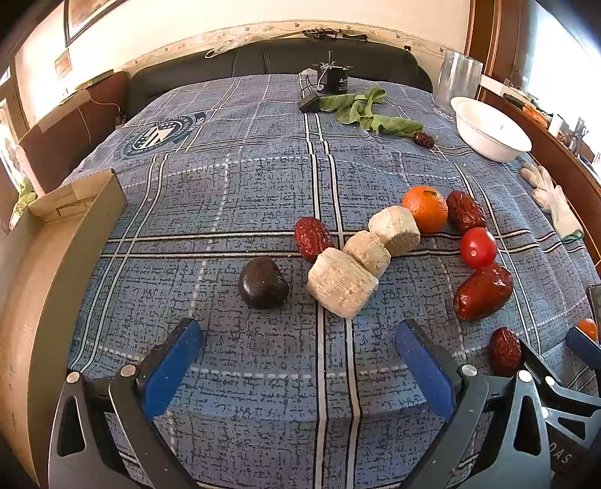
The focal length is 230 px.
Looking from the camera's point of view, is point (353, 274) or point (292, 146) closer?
point (353, 274)

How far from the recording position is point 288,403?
9.0cm

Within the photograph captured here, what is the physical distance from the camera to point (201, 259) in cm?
13.8

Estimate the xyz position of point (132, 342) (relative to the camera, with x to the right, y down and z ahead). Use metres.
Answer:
(-0.098, 0.053, 0.102)

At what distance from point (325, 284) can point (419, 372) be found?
0.192 feet

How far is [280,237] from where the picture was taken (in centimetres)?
14.8

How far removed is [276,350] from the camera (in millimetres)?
106

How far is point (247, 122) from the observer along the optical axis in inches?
10.37

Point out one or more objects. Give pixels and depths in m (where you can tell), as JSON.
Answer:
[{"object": "dark round fruit", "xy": [264, 283], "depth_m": 0.111}, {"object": "mandarin", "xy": [425, 210], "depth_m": 0.136}, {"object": "tomato", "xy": [478, 246], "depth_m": 0.118}, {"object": "cardboard box", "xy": [45, 263]}]

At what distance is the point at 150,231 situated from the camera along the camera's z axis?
0.503 feet

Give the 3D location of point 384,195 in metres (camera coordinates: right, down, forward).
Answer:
(0.067, -0.045, 0.170)

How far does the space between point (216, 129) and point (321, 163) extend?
175mm

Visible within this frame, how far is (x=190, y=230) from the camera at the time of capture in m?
0.153

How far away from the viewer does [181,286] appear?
12.6 cm

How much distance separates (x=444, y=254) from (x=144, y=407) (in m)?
0.183

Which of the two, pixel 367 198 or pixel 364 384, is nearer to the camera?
pixel 364 384

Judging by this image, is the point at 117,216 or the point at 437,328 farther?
the point at 117,216

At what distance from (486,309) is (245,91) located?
0.492 m
